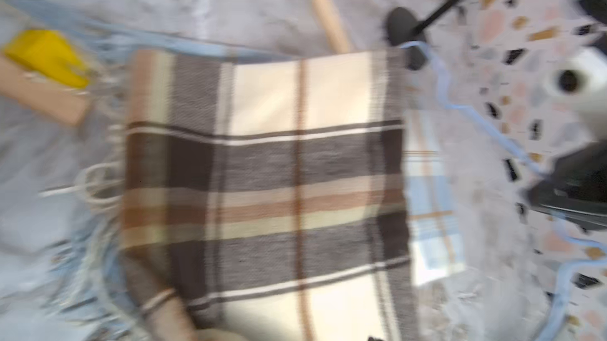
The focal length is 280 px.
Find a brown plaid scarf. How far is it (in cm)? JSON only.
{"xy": [263, 232], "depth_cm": 25.0}
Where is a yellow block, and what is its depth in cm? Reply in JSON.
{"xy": [38, 49], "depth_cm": 21.4}
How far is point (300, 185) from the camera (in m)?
0.26
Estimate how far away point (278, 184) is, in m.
0.26
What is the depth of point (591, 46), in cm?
22.0
